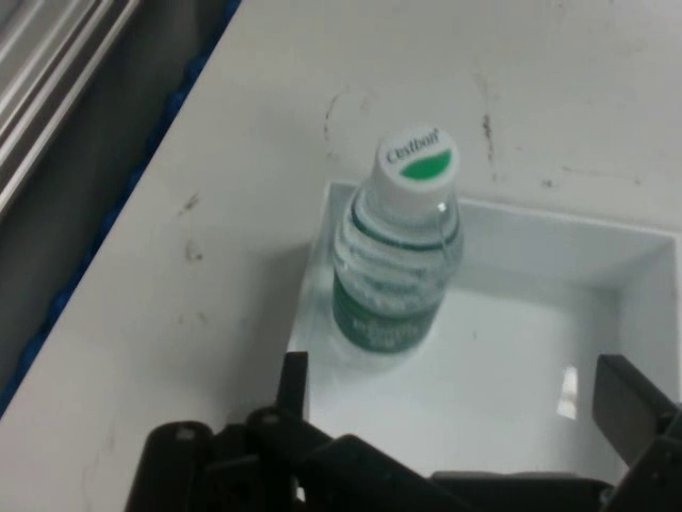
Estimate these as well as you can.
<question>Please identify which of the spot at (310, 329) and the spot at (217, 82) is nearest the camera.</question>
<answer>The spot at (310, 329)</answer>
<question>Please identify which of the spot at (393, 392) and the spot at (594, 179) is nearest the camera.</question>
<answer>The spot at (393, 392)</answer>
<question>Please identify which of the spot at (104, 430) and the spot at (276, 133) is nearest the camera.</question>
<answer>The spot at (104, 430)</answer>
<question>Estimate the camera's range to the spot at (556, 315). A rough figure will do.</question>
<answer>41 cm</answer>
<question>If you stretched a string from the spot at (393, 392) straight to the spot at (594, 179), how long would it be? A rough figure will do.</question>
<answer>21 cm</answer>
